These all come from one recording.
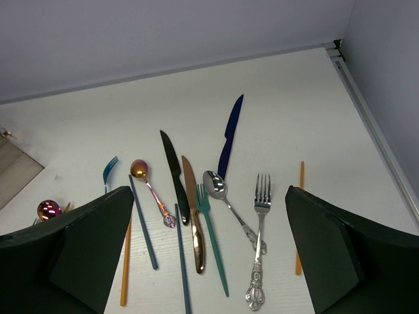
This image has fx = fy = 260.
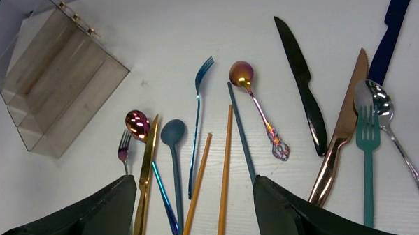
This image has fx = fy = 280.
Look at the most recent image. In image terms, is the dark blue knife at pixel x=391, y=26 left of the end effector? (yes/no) No
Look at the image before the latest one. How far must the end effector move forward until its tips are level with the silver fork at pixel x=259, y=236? Only counting the approach direction, the silver fork at pixel x=259, y=236 is forward of the fingertip plane by 8.5 centimetres.
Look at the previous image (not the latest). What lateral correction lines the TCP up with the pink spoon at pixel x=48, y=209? The sideways correction needed to align the end effector with the pink spoon at pixel x=48, y=209 is 28.6 centimetres left.
